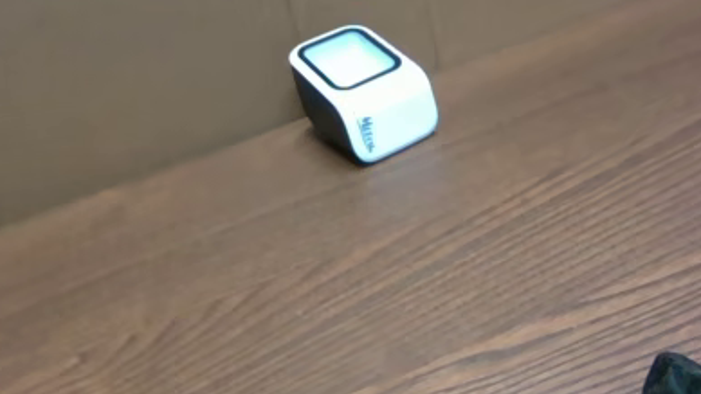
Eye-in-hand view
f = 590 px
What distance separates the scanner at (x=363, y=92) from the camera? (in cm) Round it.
About 50 cm
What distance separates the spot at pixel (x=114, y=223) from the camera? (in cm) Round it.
About 53 cm
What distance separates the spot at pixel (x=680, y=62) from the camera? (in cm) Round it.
About 55 cm
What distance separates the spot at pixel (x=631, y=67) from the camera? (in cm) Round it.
About 56 cm
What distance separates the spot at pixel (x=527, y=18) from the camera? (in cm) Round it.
About 67 cm
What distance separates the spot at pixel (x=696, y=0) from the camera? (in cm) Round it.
About 67 cm
